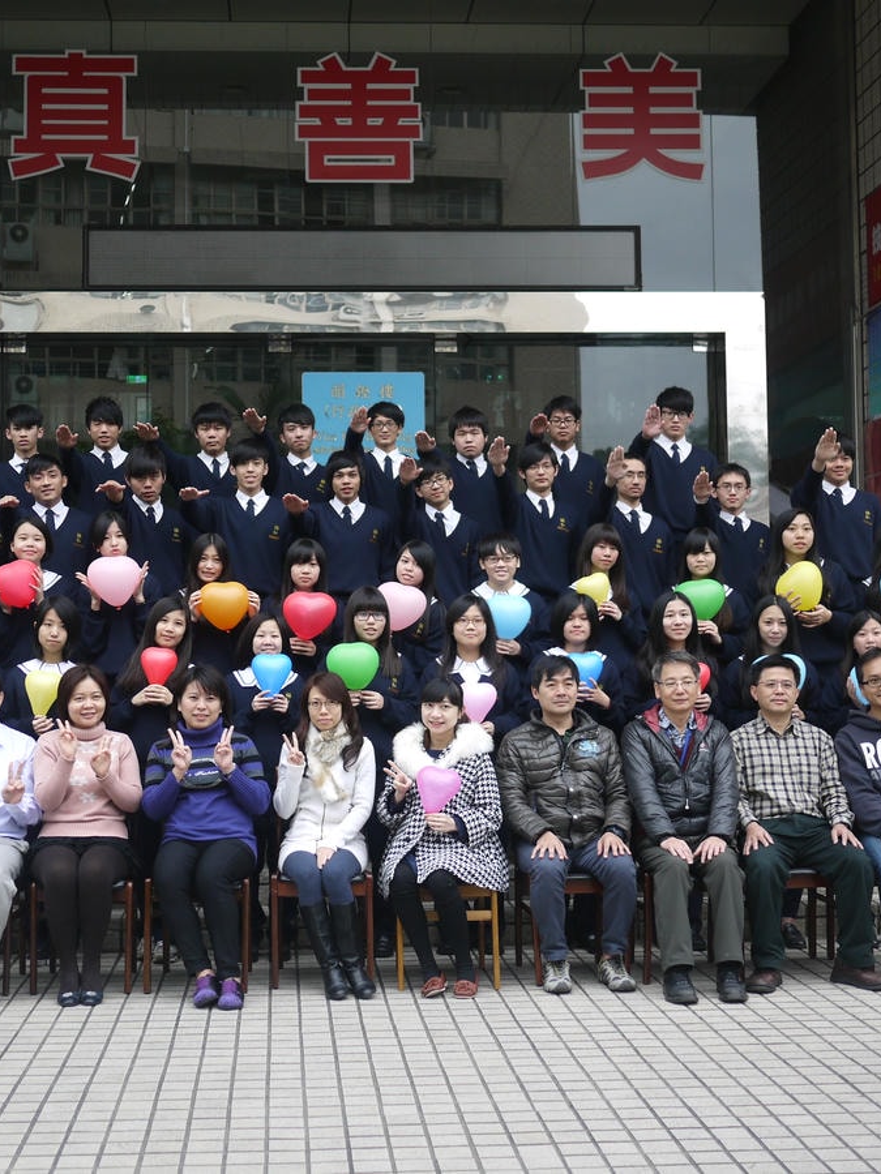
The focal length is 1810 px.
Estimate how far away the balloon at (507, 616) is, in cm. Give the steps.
Opposite edges: (508, 593), (508, 640)
Real span: about 21.7 cm
Span in the image = 640 - 593 = 47 px
Depth = focal length * real span / span in the image = 1810 * 21.7 / 47 = 835.7 cm
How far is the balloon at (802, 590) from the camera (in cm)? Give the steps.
Opposite edges: (798, 561), (798, 613)
Real span: about 23.8 cm
Span in the image = 613 - 561 = 52 px
Depth = focal length * real span / span in the image = 1810 * 23.8 / 52 = 828.4 cm
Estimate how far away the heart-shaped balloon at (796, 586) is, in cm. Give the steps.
Opposite edges: (799, 561), (799, 613)
Real span: about 23.8 cm
Span in the image = 613 - 561 = 52 px
Depth = focal length * real span / span in the image = 1810 * 23.8 / 52 = 828.4 cm
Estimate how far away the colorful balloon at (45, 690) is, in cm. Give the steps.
Opposite edges: (42, 669), (42, 717)
Real span: about 20.1 cm
Span in the image = 717 - 669 = 48 px
Depth = focal length * real span / span in the image = 1810 * 20.1 / 48 = 757.9 cm
